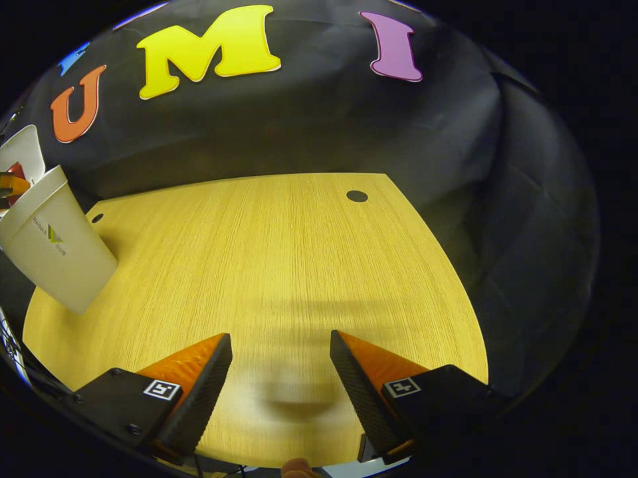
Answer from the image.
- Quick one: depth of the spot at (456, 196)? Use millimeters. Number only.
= 593
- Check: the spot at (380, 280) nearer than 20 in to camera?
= Yes.
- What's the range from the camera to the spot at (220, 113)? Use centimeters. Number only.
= 35.3
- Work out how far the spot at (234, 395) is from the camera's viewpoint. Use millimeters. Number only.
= 171
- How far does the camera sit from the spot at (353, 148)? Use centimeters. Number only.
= 48.2
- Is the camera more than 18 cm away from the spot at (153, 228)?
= Yes.
